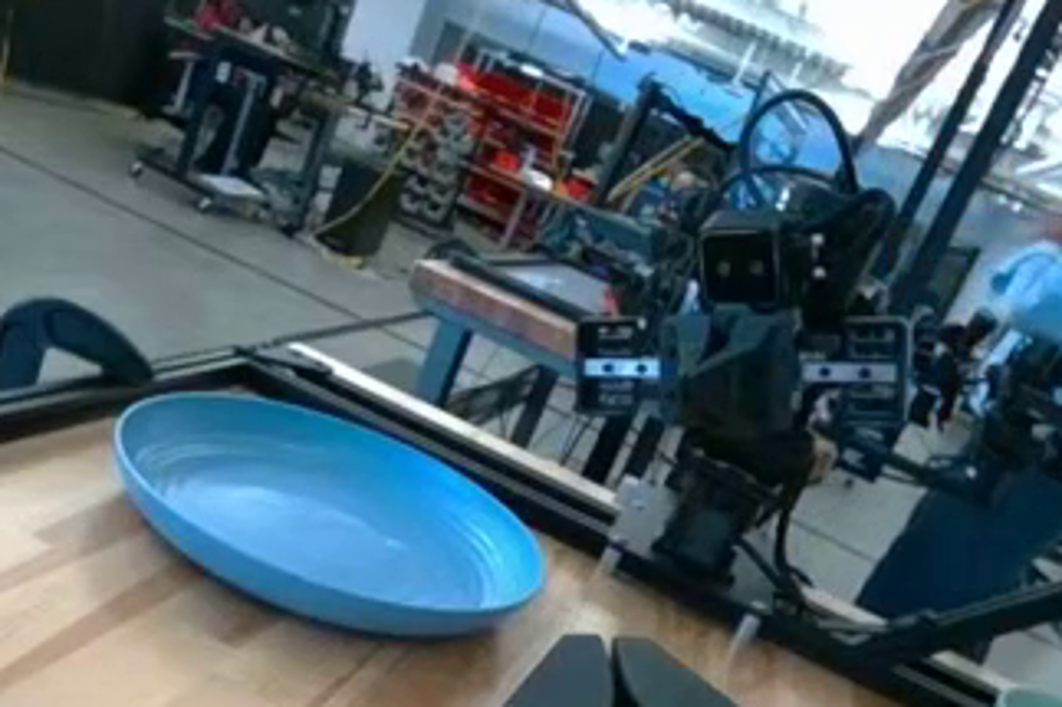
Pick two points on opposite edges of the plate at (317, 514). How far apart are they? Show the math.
Physical size ≈ 24.3 cm
Opposite edges: (115, 449), (536, 589)
Size in pixels = √((536 - 115)² + (589 - 449)²) = 444 px
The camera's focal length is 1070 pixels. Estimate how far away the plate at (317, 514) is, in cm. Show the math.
Depth = focal length × physical size / size in pixels = 1070 × 24.3 / 444 = 58.6 cm
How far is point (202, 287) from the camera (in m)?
4.251
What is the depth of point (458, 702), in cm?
51.0
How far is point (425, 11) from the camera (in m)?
4.920
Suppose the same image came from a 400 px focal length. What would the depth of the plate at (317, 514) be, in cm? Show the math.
Depth = focal length × physical size / size in pixels = 400 × 24.3 / 444 = 21.9 cm
